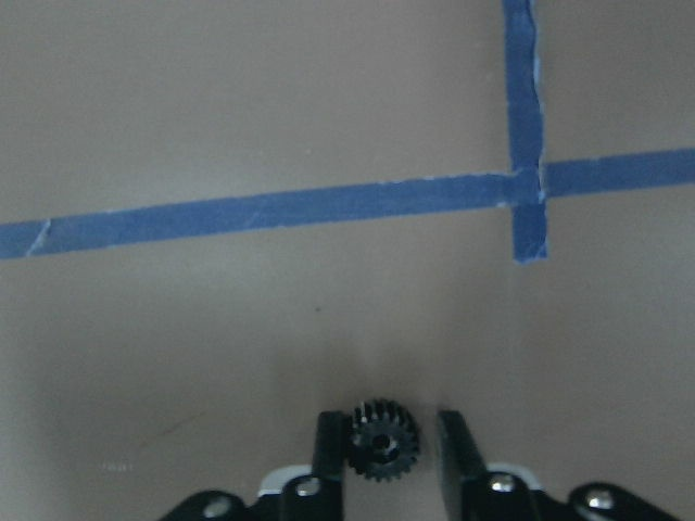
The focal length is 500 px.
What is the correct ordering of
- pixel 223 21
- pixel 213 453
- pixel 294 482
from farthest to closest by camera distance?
pixel 213 453
pixel 223 21
pixel 294 482

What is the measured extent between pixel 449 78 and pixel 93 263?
0.113 metres

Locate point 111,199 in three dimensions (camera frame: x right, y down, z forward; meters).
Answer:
(-0.068, -0.018, 0.143)

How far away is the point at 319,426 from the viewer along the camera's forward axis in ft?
0.481

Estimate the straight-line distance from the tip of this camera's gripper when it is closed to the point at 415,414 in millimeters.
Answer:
15

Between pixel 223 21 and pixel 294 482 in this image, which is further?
pixel 223 21

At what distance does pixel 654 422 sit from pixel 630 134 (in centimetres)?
8.8

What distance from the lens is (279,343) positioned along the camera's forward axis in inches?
5.90

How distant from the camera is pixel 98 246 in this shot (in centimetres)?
14.5

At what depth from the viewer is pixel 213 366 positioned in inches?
5.94

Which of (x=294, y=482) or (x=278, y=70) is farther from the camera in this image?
(x=278, y=70)

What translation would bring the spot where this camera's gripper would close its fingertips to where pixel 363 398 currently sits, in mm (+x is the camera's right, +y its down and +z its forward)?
(-9, -16, -7)

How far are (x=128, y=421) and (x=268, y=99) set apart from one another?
10.5cm

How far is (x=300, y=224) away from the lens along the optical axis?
144 mm

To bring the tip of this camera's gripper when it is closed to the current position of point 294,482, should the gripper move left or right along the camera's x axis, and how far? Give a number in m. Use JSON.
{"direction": "left", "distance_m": 0.025}

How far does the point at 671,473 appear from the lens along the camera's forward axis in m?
0.158

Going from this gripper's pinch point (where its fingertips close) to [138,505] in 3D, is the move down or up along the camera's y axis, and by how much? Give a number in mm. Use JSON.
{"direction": "down", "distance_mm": 19}

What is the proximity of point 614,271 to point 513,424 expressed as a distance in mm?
55

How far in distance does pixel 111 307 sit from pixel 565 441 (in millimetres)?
143

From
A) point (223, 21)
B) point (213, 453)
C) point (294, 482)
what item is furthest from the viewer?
point (213, 453)

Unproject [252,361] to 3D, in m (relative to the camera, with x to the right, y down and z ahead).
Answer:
(-0.029, 0.030, 0.151)

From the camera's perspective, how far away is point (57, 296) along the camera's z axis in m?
0.147

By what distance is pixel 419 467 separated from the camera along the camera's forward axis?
6.18 inches

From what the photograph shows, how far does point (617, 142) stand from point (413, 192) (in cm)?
5.9

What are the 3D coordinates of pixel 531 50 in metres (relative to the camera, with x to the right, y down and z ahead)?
(0.049, -0.058, 0.137)

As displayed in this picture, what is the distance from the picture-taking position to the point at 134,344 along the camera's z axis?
150mm
